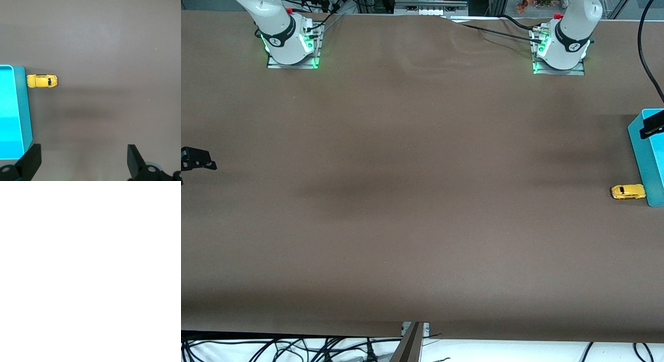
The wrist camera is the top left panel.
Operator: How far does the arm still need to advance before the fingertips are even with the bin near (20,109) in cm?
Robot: 31.8 cm
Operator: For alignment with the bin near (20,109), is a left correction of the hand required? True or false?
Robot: true
